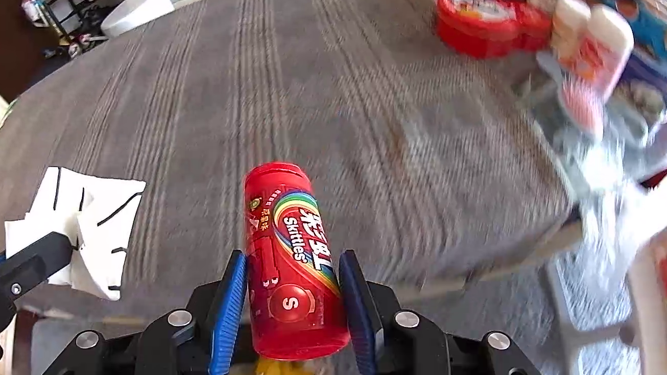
1. Width of the red candy tube at 297,312 please.
around 0.033 meters
